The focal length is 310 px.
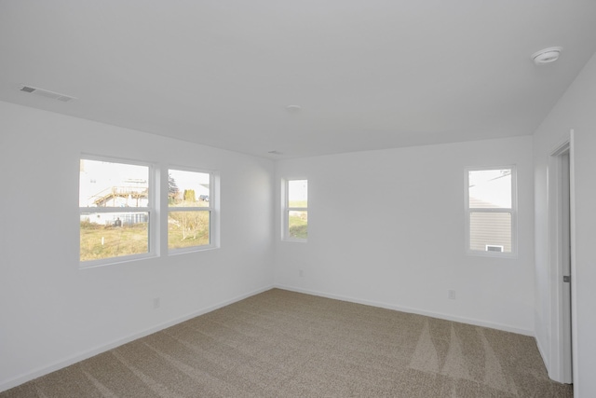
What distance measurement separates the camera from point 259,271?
566 centimetres

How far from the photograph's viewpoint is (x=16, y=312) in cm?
273

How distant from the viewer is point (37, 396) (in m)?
2.56

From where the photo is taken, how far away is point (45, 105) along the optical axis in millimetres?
2779

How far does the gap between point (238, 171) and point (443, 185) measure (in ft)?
10.4

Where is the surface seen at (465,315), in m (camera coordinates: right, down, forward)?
(2.26, 1.57, 4.21)

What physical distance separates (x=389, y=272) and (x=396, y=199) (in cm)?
114

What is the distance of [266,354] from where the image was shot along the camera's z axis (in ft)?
10.8

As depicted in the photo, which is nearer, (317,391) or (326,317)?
(317,391)

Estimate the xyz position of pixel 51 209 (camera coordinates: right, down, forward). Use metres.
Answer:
(-2.34, 0.10, 2.96)

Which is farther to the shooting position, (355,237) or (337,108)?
(355,237)

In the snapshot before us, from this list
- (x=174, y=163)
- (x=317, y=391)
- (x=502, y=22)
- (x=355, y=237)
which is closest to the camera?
(x=502, y=22)

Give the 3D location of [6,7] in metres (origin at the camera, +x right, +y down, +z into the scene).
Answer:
(-1.31, -0.86, 1.40)

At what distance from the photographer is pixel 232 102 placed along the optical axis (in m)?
2.70

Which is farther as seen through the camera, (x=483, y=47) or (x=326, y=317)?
(x=326, y=317)

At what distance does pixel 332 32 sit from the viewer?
5.20ft

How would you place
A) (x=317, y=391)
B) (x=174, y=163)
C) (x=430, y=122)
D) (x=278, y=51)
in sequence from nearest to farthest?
1. (x=278, y=51)
2. (x=317, y=391)
3. (x=430, y=122)
4. (x=174, y=163)

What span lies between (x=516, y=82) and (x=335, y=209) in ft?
11.1

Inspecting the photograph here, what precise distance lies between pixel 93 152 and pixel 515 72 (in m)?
3.83

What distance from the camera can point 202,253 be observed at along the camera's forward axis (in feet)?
14.9

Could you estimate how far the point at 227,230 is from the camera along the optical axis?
16.3 feet

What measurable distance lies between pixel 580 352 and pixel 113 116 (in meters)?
4.22

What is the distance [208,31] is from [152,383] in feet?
9.37
